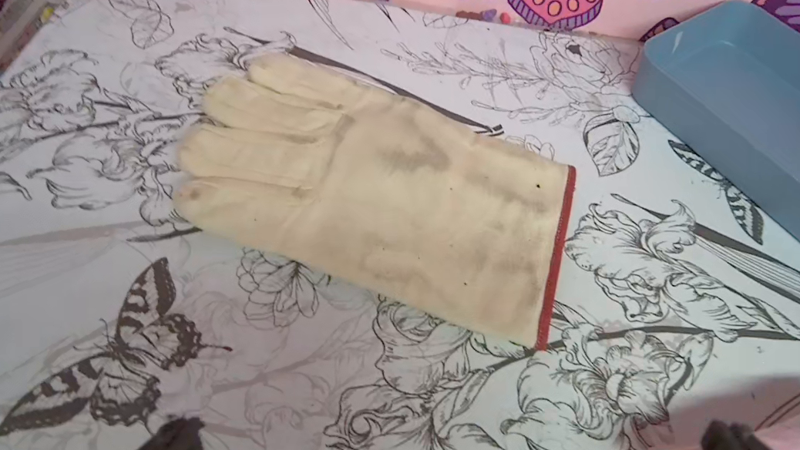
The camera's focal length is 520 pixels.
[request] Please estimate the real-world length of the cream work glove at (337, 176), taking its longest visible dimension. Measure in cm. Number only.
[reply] 23.1
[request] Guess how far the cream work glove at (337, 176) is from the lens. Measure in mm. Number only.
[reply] 314
